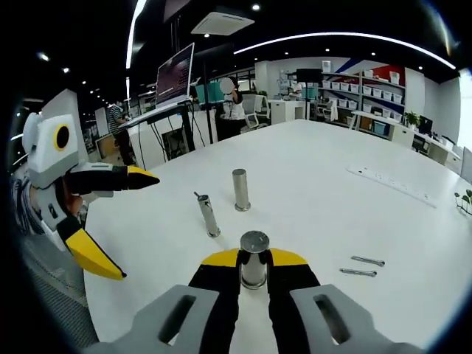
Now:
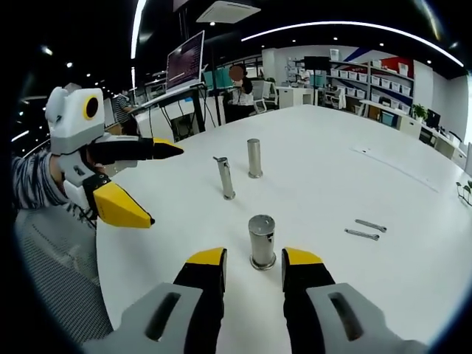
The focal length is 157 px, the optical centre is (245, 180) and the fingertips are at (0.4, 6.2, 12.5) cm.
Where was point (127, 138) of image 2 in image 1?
[102, 166]
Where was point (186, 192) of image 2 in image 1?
[167, 226]
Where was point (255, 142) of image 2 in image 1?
[241, 174]
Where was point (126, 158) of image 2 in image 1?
[101, 189]
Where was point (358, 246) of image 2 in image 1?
[354, 285]
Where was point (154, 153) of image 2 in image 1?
[129, 183]
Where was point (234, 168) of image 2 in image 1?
[219, 198]
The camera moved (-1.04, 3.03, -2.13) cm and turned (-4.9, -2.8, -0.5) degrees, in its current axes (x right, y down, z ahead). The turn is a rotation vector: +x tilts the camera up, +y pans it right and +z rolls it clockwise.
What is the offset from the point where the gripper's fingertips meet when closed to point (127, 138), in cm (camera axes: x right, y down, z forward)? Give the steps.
Match in image 1: (102, 166)
Lens distortion: too large to triangulate
Depth ≈ 15.4 cm
Right of the camera ≈ -15.2 cm
Down from the camera ≈ -5.4 cm
Offset = (right, down, depth) − fingertips = (-15.2, -5.4, 15.4) − (0.4, 6.2, 12.5) = (-15.6, -11.6, 2.9) cm
Would closing now pinch that exact spot? no
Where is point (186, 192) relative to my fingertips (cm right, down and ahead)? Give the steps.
Match in image 1: (167, 226)
Lens distortion: too large to triangulate
Depth ≈ 24.9 cm
Right of the camera ≈ -10.0 cm
Down from the camera ≈ 2.1 cm
Offset = (right, down, depth) − fingertips = (-10.0, 2.1, 24.9) − (0.4, 6.2, 12.5) = (-10.4, -4.1, 12.4) cm
Would closing now pinch that exact spot? no
